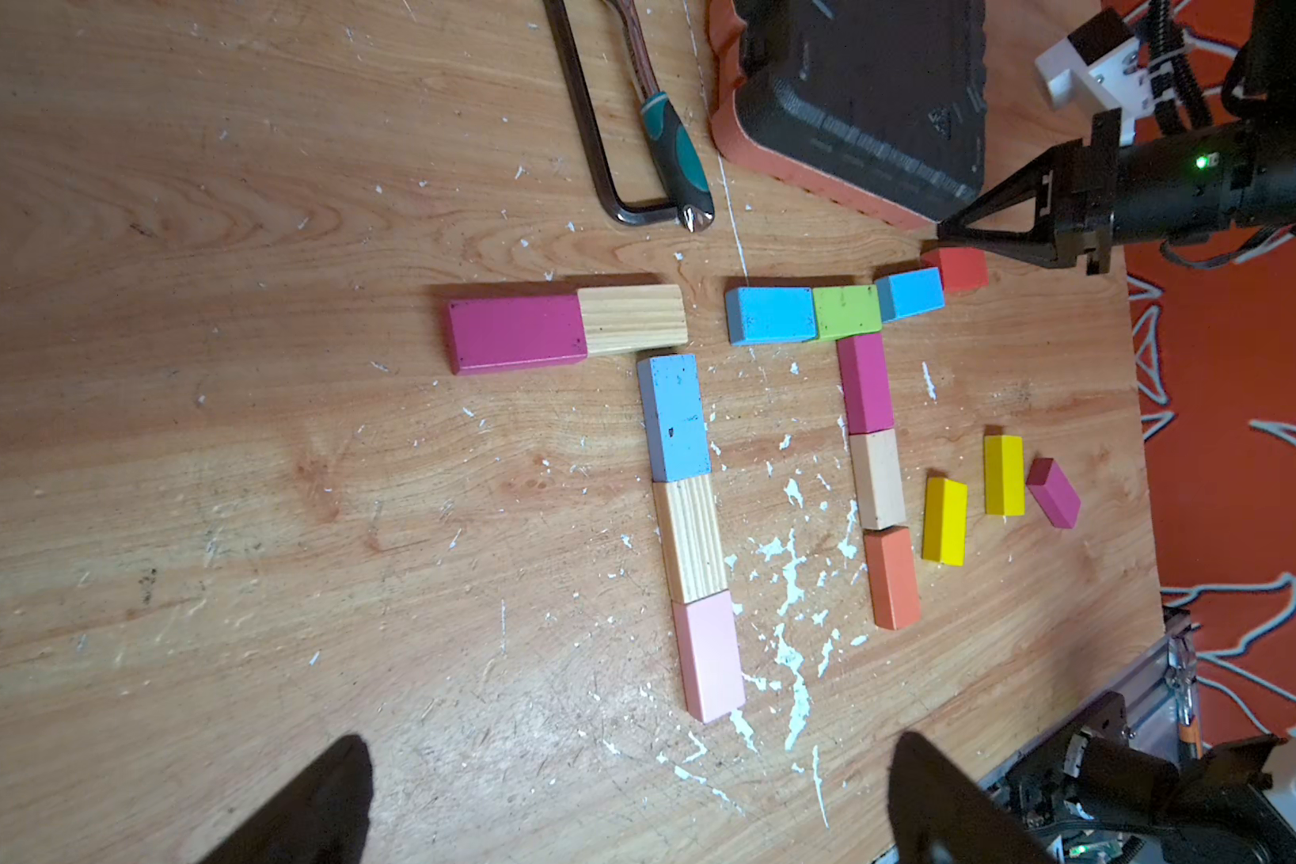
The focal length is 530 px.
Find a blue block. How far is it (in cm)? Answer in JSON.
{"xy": [666, 374], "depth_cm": 27.3}
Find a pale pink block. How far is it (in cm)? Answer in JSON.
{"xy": [703, 622], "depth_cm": 28.1}
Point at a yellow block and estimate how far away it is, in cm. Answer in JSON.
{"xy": [946, 492], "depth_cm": 38.3}
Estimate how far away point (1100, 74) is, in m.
0.363
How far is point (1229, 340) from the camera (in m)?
0.569
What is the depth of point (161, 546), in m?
0.187
